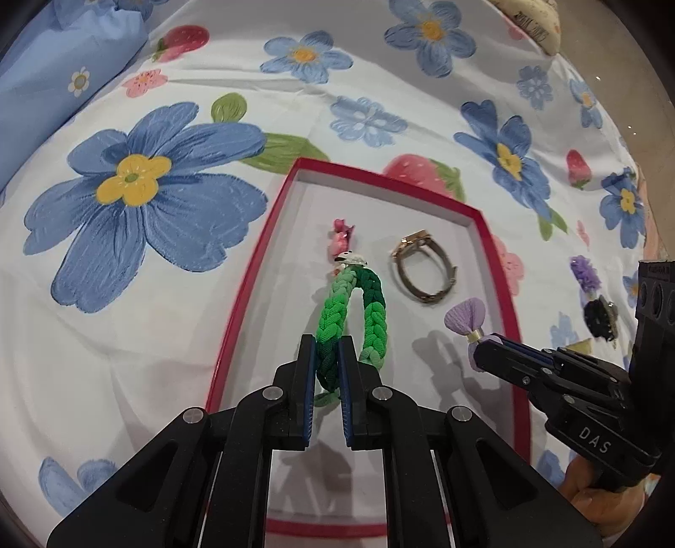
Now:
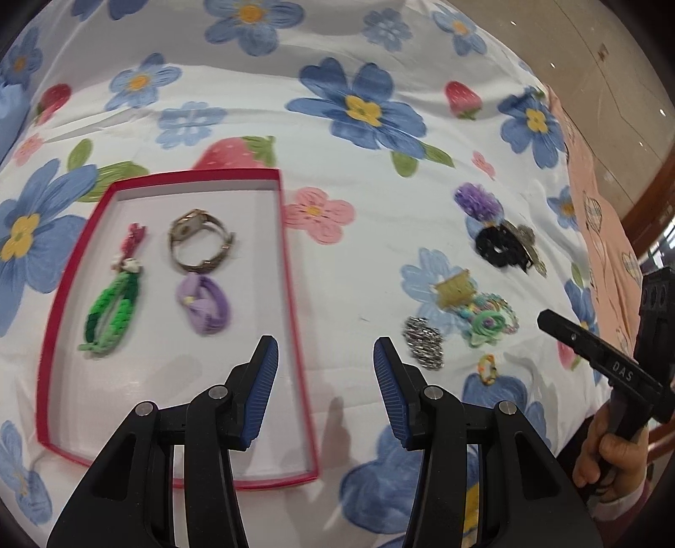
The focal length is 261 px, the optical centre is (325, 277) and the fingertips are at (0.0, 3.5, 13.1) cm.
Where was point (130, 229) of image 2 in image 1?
[338, 225]
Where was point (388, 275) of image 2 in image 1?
[544, 332]
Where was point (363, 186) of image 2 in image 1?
[523, 243]
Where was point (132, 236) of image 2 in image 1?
[346, 236]
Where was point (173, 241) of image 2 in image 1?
[397, 257]
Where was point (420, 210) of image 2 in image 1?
[556, 276]
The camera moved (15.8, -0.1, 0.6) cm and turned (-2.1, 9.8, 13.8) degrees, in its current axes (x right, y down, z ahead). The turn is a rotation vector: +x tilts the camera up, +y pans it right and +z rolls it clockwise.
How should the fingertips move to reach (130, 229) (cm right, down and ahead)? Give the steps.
In image 1: (338, 225)
Lens distortion: too large to triangulate
Estimated depth ≈ 20.2 cm
Right of the camera ≈ -19.2 cm
Down from the camera ≈ -4.7 cm
Offset = (right, down, depth) - fingertips = (-19.2, -4.7, 20.2) - (0.0, 3.5, 13.1) = (-19.2, -8.2, 7.1) cm
Between the fingers? no
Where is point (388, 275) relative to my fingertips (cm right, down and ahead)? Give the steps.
In image 1: (544, 332)
Lens distortion: too large to triangulate
Estimated depth ≈ 25.3 cm
Right of the camera = (x - centre x) * depth / focal length = (388 - 325) * 25.3 / 261 = 6.1 cm
Down from the camera = (y - centre y) * depth / focal length = (275 - 277) * 25.3 / 261 = -0.2 cm
Offset = (right, down, depth) - fingertips = (6.1, -0.2, 25.3) - (0.0, 3.5, 13.1) = (6.1, -3.7, 12.2) cm
Between the fingers? no
